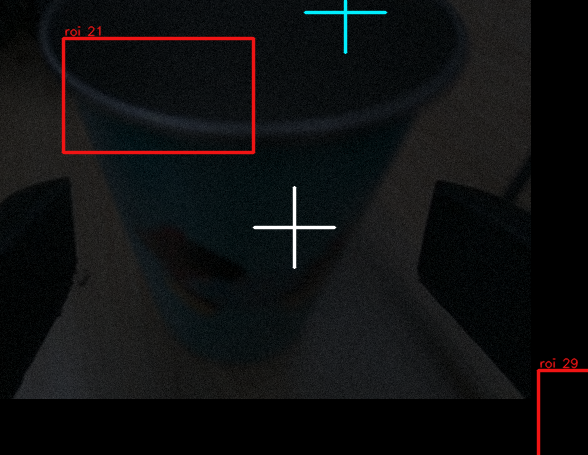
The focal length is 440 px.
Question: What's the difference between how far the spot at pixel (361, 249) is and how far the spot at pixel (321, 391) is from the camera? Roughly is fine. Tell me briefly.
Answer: Something like 4 centimeters.

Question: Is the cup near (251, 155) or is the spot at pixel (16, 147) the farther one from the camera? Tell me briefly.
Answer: That would be the spot at pixel (16, 147).

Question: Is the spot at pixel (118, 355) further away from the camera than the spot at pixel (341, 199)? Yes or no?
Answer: yes

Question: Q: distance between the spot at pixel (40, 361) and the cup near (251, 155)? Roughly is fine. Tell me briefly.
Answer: Roughly 12 centimeters.

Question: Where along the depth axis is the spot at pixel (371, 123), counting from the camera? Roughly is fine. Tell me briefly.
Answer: The camera is 8 centimeters from the spot at pixel (371, 123).

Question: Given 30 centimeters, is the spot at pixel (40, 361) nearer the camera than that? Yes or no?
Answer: yes

